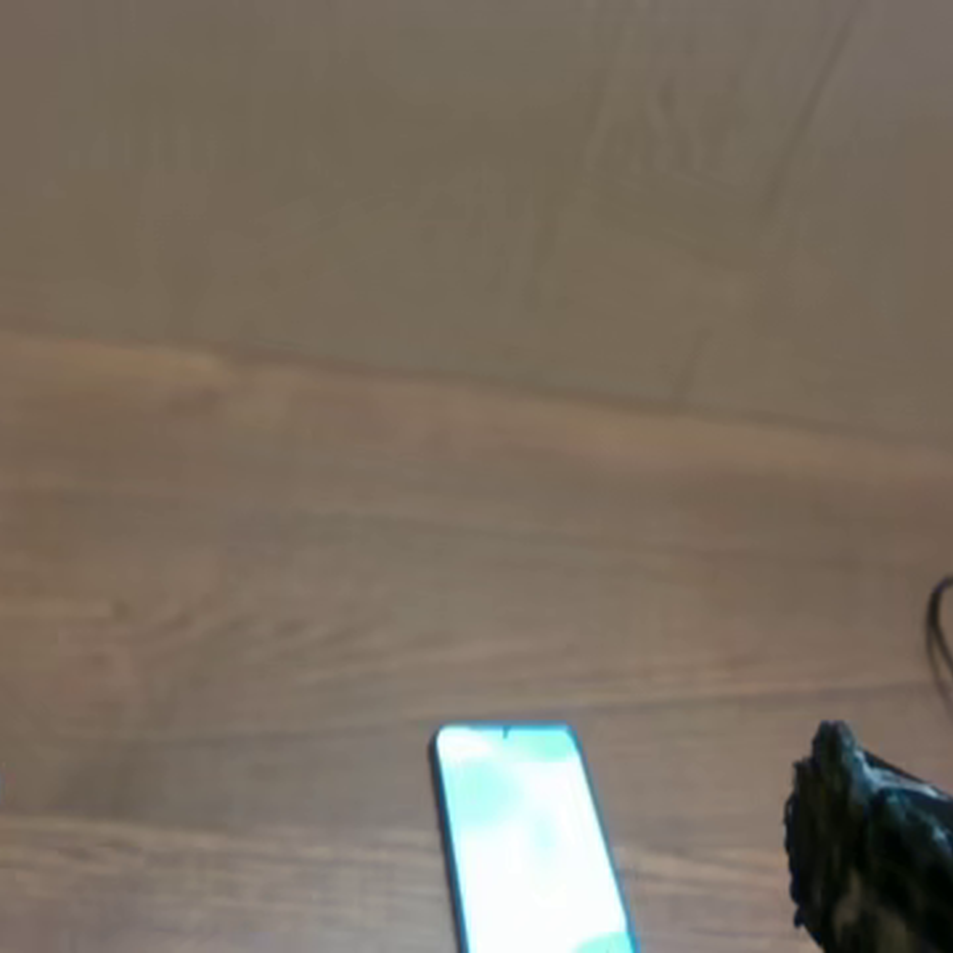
How far must the jaws travel forward to reach the level of the phone in cm? A rough figure will do. 18 cm
The gripper must shift which way to line up with the phone, left or right? Right
In the picture from the camera on the wrist, what's the up/down difference between the phone and the gripper's direction line in cm? A rough figure will do. 26 cm down
